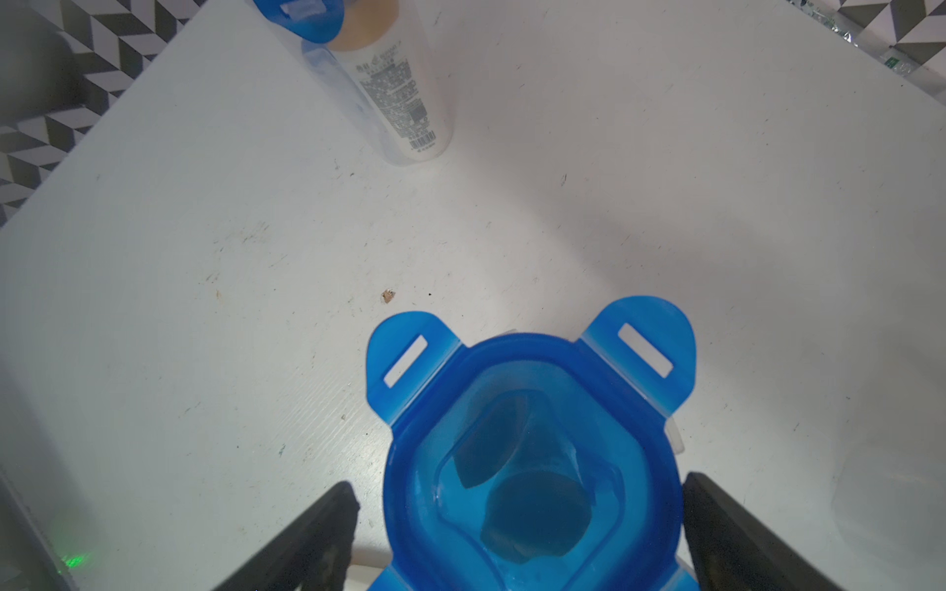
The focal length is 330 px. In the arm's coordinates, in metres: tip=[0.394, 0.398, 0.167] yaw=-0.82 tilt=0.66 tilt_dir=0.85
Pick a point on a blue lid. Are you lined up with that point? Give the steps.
Blue lid: pixel (313, 19)
Where the gripper would land if lowered straight down: (516, 425)
Gap right in the image ≈ -0.086 m
Gap up in the image ≈ 0.176 m
Image right, in the arm's axes = (cos(yaw), sin(yaw)) = (cos(-0.82), sin(-0.82)) = (0.682, -0.731)
Image up, in the arm's axes = (-sin(yaw), cos(yaw)) = (0.731, 0.682)
Move = gap right × image right + gap up × image up = -0.086 × (0.682, -0.731) + 0.176 × (0.731, 0.682) = (0.070, 0.183) m
Target = tip + move = (0.394, 0.398) + (0.070, 0.183) = (0.464, 0.581) m
Length of the move = √(0.070² + 0.183²) = 0.196 m
Lined up (within 0.02 m)? 0.196 ≥ 0.02, so no
